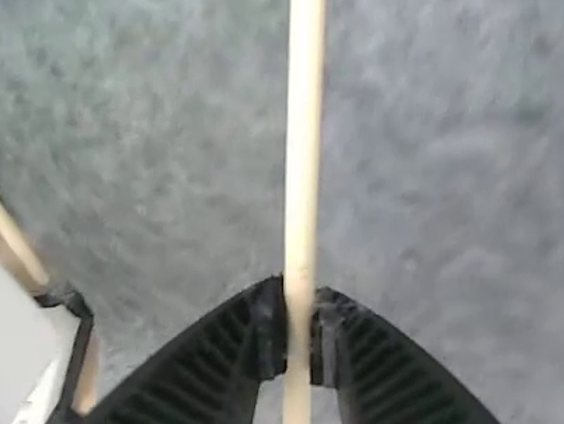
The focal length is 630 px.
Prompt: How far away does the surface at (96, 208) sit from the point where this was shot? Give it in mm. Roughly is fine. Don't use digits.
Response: two hundred twenty-nine millimetres

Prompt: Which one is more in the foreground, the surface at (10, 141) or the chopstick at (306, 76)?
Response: the chopstick at (306, 76)

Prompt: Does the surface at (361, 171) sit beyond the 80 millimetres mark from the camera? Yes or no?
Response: yes

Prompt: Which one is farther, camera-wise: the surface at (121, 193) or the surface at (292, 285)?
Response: the surface at (121, 193)

